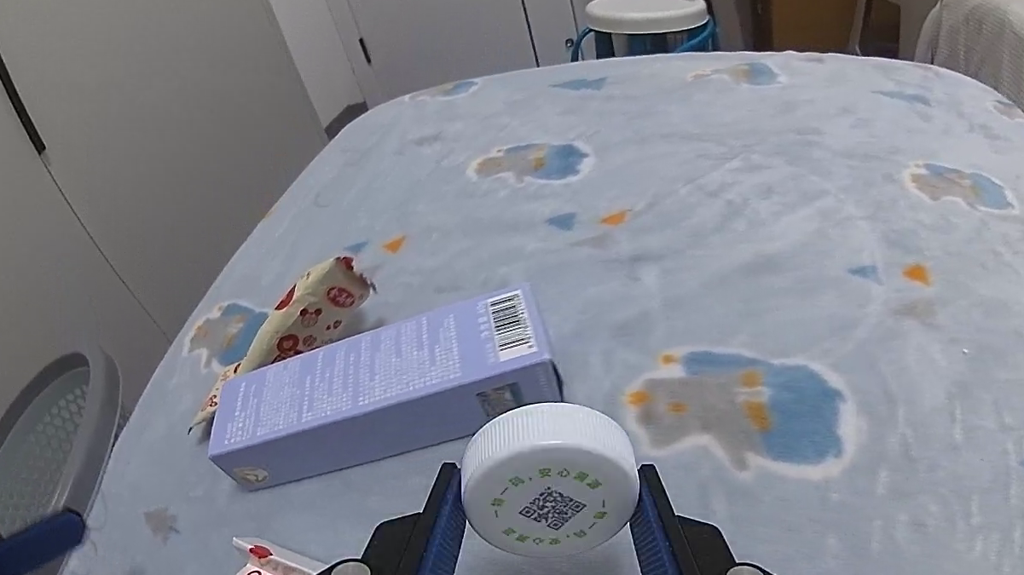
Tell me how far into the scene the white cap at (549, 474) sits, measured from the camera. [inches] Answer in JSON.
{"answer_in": 4.1}
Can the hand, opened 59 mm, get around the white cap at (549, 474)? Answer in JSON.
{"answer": true}
